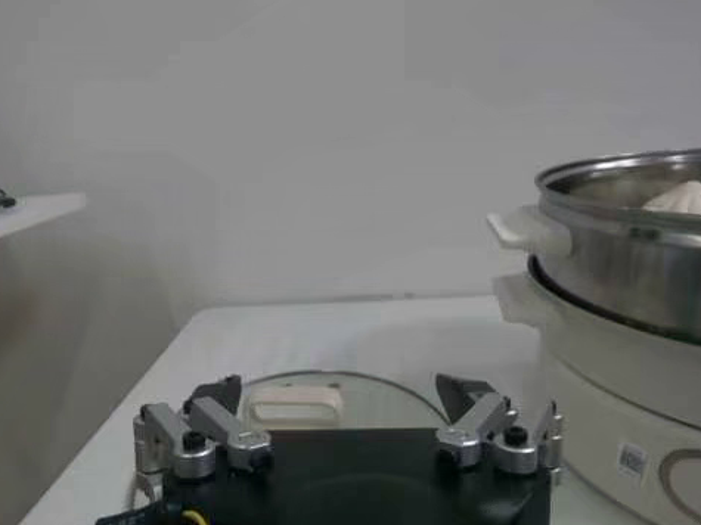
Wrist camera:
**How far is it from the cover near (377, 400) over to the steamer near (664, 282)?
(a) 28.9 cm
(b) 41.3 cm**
(a)

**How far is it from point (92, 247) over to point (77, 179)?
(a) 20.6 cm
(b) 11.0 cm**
(b)

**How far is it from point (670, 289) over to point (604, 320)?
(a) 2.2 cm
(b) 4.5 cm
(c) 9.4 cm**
(b)

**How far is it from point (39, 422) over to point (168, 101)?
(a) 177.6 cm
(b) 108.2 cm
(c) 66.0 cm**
(c)

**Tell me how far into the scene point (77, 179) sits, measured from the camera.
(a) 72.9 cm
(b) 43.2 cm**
(a)

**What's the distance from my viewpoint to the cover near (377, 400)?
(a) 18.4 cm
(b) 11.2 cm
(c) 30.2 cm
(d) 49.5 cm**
(d)

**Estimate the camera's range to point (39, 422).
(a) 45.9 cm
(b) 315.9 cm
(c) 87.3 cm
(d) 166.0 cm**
(c)

